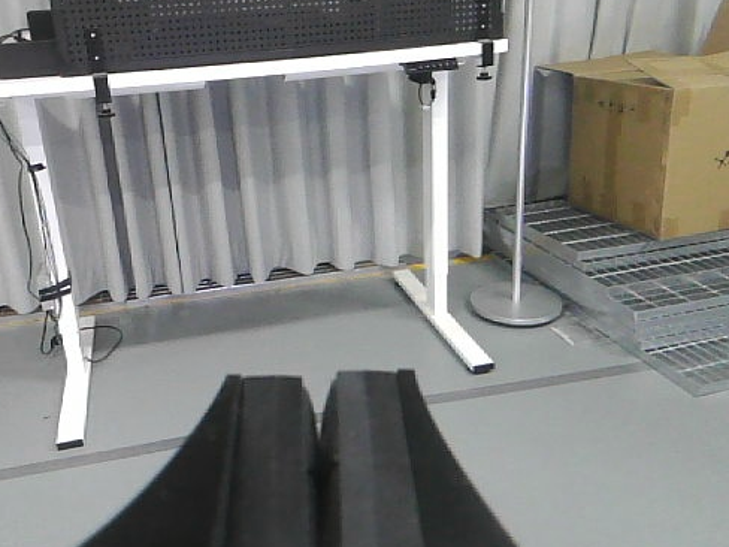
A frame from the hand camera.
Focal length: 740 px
**Along the viewing direction, how far away is the point at (87, 39)? A rough figure will do. Reply in plain English.**
The point at (87, 39) has a depth from the camera of 5 ft.

**Along the viewing direction, how far away is the point at (178, 253)? A rough figure will do. Reply in plain English.**
The point at (178, 253) has a depth from the camera of 8 ft.

**Along the viewing direction, how far away is the point at (199, 165)? A rough figure will do. Reply in plain English.**
The point at (199, 165) has a depth from the camera of 7 ft.

**Along the viewing direction, how far away is the point at (683, 139)? A rough figure will do. Reply in plain English.**
The point at (683, 139) has a depth from the camera of 7 ft.

**Along the viewing direction, how far away is the point at (220, 365)? A rough figure will do. Reply in plain English.**
The point at (220, 365) has a depth from the camera of 7 ft.

**Along the viewing direction, how far away is the point at (88, 508)? A rough figure will do. Reply in plain English.**
The point at (88, 508) has a depth from the camera of 5 ft.

**What's the length of the vector from the point at (683, 139) to the point at (178, 253)? A rough figure will do. Reply in plain English.**
As the crow flies, the point at (683, 139) to the point at (178, 253) is 5 ft.

